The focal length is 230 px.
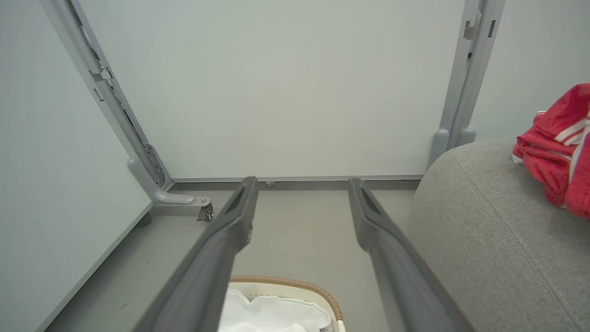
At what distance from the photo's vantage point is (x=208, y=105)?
63.6cm

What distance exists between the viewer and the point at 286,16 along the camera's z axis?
49.3 cm

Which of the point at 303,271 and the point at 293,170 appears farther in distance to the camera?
the point at 293,170

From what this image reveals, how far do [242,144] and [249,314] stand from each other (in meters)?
0.448

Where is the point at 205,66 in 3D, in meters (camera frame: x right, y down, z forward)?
(-0.231, -0.255, 0.576)

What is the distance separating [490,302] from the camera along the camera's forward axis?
0.713 ft

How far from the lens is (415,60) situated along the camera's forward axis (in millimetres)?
507

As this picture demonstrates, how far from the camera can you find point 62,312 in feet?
1.705

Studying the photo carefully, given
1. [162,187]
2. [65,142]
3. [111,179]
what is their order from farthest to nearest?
[162,187], [111,179], [65,142]

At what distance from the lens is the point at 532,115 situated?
52.4 cm

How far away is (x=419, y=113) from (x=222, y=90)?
0.519 metres

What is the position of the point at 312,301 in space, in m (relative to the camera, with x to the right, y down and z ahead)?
(0.030, 0.234, 0.382)

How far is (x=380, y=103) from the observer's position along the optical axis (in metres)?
0.571

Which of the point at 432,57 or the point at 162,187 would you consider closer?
the point at 432,57

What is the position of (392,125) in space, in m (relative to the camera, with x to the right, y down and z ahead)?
(0.259, -0.106, 0.597)

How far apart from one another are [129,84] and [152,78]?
3.32 inches

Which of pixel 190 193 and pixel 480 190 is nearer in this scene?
pixel 480 190

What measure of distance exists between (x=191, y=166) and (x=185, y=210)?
0.491 feet

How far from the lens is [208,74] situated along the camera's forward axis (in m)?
0.588

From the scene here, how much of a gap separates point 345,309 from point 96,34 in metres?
0.898

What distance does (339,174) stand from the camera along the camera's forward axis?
708mm

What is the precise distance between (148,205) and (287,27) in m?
0.648

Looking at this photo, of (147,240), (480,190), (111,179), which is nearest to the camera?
(480,190)
